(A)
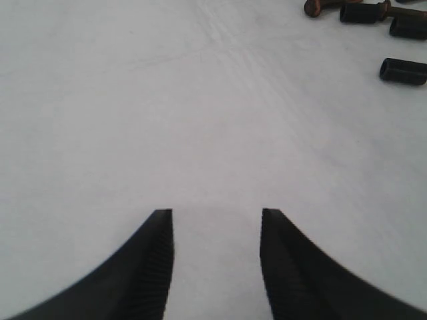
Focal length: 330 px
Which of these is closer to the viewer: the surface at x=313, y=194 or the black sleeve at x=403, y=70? The surface at x=313, y=194, it seems.
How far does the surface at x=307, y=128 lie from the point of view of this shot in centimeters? Approximately 24.8 cm.
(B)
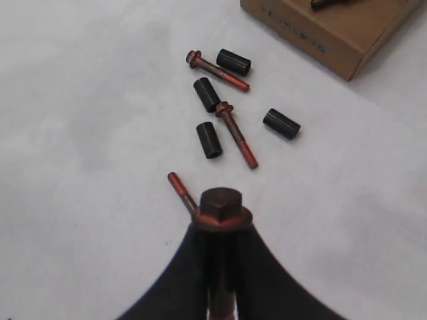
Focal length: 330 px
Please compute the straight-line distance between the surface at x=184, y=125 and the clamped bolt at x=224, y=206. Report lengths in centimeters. I get 25.1 cm.
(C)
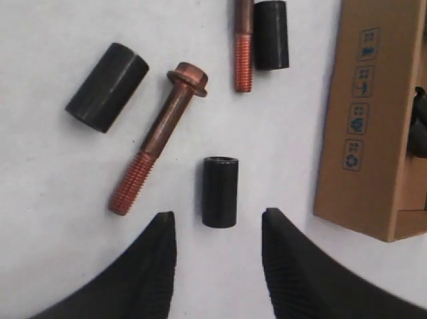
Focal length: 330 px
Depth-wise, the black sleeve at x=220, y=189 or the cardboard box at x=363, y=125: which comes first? The black sleeve.
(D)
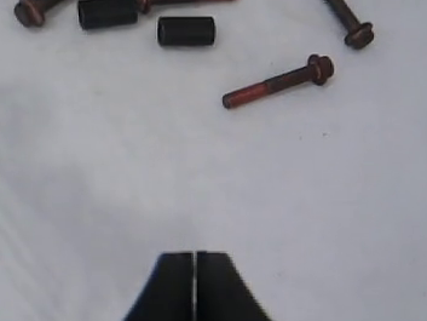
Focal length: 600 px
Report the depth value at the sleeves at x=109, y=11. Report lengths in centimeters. About 35.6 cm.
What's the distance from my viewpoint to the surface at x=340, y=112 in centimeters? 37.8 cm from the camera.
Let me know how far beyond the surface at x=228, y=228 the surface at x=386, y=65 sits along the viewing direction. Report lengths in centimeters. 6.3 cm behind.
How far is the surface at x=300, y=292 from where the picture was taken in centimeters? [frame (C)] The depth is 8.2 cm.
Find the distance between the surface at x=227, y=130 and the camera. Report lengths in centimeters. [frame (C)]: Somewhere near 17.7 cm.
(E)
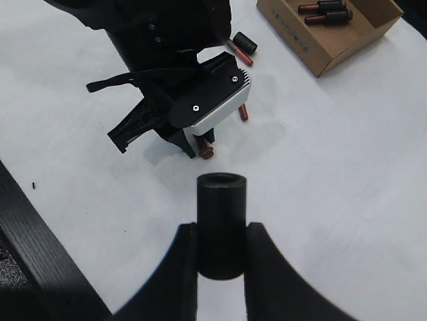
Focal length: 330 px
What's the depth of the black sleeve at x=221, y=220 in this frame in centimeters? Looks like 10.8 cm.
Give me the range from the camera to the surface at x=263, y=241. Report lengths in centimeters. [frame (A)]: Maybe 11.4 cm.
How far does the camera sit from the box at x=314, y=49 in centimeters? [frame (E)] 45.3 cm, roughly.
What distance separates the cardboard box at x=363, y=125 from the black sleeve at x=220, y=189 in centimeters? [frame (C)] Straight line: 9.4 cm.
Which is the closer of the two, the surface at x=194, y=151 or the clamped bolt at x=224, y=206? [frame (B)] Closer: the clamped bolt at x=224, y=206
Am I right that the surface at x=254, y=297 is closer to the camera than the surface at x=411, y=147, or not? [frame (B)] Yes.
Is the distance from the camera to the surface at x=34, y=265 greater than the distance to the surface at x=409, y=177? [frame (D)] No.
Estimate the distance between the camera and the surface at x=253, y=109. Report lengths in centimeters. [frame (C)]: Roughly 18.5 cm from the viewpoint.
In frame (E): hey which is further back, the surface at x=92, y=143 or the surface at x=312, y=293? My answer is the surface at x=92, y=143.
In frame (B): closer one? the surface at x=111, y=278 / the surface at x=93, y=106 It looks like the surface at x=111, y=278 is nearer.
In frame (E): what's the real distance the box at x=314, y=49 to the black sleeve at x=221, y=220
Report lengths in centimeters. Around 40.2 cm.
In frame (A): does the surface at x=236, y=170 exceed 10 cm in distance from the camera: Yes.
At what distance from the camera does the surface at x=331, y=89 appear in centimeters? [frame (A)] The surface at x=331, y=89 sits about 27.4 cm away.
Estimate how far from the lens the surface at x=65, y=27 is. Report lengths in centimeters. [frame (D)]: It's roughly 36.0 cm from the lens.
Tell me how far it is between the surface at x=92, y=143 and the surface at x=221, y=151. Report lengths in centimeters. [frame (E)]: Just about 16.3 cm.
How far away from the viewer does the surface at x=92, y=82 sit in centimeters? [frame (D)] Its depth is about 35.0 cm.
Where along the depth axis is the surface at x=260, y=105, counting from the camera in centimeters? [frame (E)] Around 46.0 cm.
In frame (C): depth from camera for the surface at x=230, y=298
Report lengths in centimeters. 18.8 cm.
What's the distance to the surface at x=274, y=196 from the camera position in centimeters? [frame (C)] It's 19.9 cm away.
